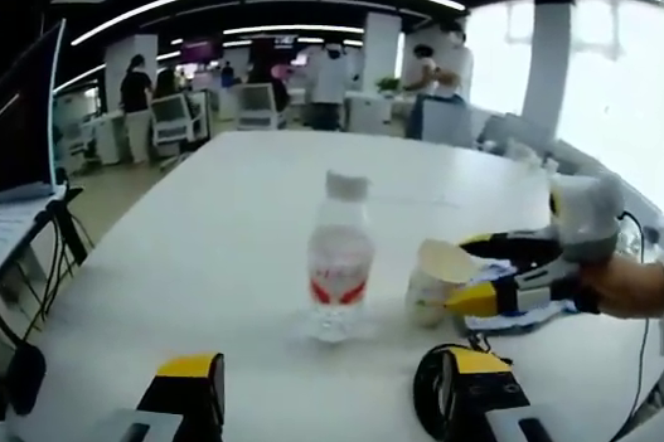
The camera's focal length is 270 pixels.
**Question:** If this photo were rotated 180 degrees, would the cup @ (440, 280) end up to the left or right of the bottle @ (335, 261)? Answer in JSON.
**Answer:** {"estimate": "left"}

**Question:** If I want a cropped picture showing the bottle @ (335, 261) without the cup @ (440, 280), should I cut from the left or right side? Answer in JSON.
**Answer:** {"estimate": "right"}

